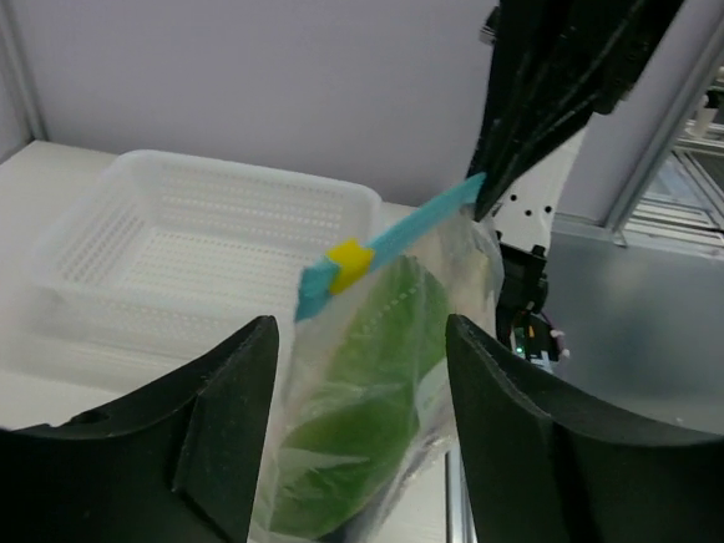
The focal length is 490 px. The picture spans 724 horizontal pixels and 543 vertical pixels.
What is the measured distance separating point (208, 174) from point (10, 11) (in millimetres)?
421

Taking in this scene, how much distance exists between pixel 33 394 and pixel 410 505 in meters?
0.38

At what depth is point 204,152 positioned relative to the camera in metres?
0.83

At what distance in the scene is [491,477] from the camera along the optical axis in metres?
0.10

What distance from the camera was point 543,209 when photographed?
49.2 cm

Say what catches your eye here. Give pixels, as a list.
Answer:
- yellow slider (350, 262)

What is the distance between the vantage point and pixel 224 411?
9.4cm

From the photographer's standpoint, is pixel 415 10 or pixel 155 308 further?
pixel 415 10

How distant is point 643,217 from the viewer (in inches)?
34.64

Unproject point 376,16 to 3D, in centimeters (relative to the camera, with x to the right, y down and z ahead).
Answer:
(2.1, -35.4, 66.9)

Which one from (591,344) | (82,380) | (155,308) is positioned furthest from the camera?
(591,344)

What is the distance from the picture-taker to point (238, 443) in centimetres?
10.5

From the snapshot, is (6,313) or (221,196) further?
(221,196)

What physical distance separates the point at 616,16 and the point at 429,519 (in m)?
0.41

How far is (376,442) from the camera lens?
186 millimetres

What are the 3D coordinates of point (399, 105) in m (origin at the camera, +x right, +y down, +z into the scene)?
(0.057, -0.256, 0.747)

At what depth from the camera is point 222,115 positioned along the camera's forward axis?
78.5 centimetres

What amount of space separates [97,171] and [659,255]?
92.6 centimetres
